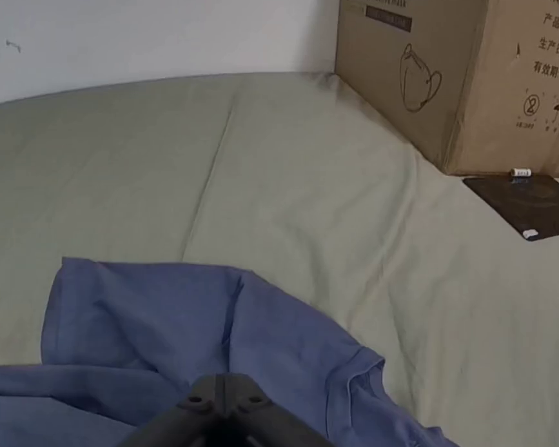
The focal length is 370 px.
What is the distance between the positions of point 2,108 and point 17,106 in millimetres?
59

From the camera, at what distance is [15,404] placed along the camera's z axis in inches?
8.00

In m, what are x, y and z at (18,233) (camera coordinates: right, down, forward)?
(-0.333, 0.013, 0.388)

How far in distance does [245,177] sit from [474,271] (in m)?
0.325

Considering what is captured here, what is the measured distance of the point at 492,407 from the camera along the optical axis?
10.27 inches

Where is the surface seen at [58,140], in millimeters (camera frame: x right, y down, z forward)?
(-419, -164, 604)

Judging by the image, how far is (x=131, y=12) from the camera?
81.5cm

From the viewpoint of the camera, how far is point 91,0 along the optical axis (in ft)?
2.504

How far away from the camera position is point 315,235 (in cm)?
42.4

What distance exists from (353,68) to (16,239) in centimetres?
86.5

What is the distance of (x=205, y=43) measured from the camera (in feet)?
3.013

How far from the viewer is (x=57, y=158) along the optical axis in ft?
1.792

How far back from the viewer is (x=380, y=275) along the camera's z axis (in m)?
0.378

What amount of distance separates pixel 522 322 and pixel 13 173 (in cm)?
75.6

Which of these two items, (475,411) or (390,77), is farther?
(390,77)

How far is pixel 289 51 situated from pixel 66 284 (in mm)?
899

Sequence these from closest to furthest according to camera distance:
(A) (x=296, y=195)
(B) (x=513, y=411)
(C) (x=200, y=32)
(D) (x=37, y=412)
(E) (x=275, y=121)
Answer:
1. (D) (x=37, y=412)
2. (B) (x=513, y=411)
3. (A) (x=296, y=195)
4. (E) (x=275, y=121)
5. (C) (x=200, y=32)

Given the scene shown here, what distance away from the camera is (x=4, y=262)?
346 mm

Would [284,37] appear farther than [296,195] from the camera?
Yes

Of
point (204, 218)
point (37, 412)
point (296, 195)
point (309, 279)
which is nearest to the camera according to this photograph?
point (37, 412)

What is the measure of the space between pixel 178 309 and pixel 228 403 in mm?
240

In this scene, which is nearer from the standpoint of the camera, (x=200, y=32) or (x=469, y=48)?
(x=469, y=48)

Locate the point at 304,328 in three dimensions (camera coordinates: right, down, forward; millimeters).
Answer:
(22, 89, 304)
